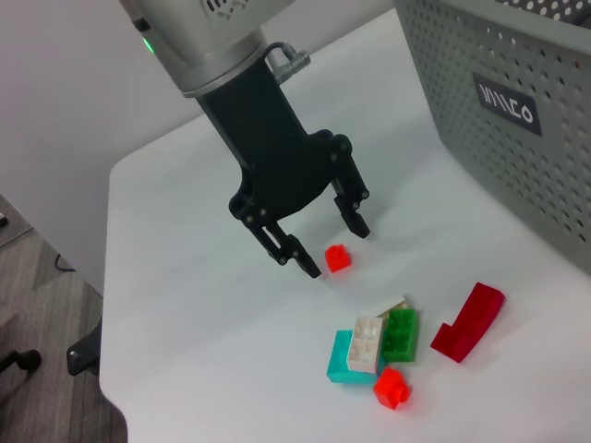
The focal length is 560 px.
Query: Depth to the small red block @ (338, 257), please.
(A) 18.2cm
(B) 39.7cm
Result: (B)
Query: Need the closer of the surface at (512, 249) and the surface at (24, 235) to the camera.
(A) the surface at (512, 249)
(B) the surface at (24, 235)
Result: (A)
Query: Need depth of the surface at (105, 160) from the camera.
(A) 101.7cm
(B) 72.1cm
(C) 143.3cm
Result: (B)
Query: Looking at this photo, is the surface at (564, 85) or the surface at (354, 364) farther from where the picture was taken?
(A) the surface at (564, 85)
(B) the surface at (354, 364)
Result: (B)
